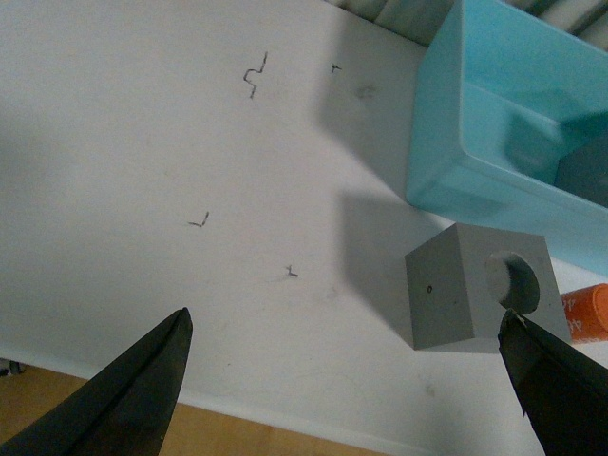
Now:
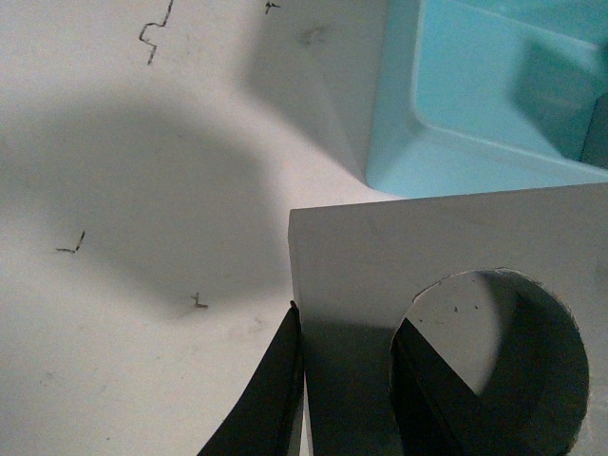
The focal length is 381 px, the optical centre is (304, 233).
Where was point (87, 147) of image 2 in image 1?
[209, 152]
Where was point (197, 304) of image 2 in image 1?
[290, 273]
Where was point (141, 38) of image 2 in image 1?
[245, 79]
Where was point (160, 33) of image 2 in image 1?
[258, 77]
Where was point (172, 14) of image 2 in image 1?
[266, 65]
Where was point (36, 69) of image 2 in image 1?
[171, 93]
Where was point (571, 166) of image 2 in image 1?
[553, 190]
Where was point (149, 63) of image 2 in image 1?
[251, 97]
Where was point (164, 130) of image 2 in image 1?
[263, 146]
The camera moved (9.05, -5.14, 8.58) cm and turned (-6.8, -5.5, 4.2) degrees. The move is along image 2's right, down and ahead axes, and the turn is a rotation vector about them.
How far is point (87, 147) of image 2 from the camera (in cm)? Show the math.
Same point in image 1: (209, 152)
Lens distortion: small
With the camera's turn undone = (209, 152) rotated by (6.8, 5.5, -4.2) degrees = (237, 111)
Parallax in x = 237 − 87 = 150 px
Pixels from centre = 237 − 304 = -67 px
Depth = (focal length × move right − pixels from centre × move ahead) ÷ parallax = (381 × 9.05 − (-67) × 8.58) ÷ 150 = (3448.05 − (-574.86)) ÷ 150 = 4022.91 ÷ 150 = 26.8 cm
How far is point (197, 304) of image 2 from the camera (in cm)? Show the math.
Same point in image 1: (290, 273)
Lens distortion: small
With the camera's turn undone = (290, 273) rotated by (6.8, 5.5, -4.2) degrees = (328, 227)
Parallax in x = 328 − 197 = 131 px
Pixels from centre = 328 − 304 = 24 px
Depth = (focal length × move right − pixels from centre × move ahead) ÷ parallax = (381 × 9.05 − 24 × 8.58) ÷ 131 = (3448.05 − 205.92) ÷ 131 = 3242.13 ÷ 131 = 24.7 cm
